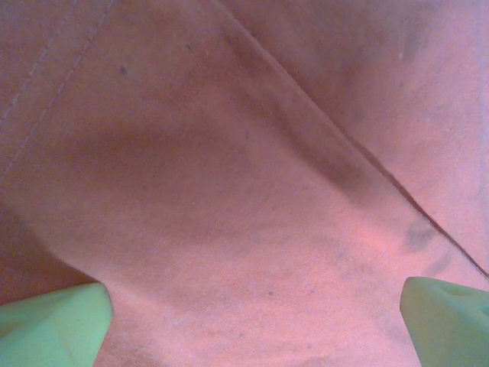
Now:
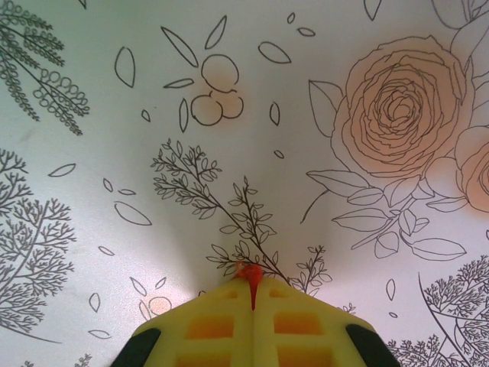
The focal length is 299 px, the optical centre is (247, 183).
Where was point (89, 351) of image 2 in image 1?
out of view
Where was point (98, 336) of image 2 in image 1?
out of view
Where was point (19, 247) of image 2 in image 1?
out of view
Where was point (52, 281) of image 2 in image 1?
out of view
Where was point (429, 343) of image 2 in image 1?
out of view
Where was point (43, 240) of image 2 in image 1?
out of view
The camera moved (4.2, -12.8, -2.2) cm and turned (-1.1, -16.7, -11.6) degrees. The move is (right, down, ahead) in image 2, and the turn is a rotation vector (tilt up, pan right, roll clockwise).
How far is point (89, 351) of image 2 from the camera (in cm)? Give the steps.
Match in image 1: out of view, so can't triangulate
Depth ≈ 9.6 cm
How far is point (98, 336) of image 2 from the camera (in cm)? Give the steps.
Match in image 1: out of view, so can't triangulate
Depth ≈ 9.5 cm
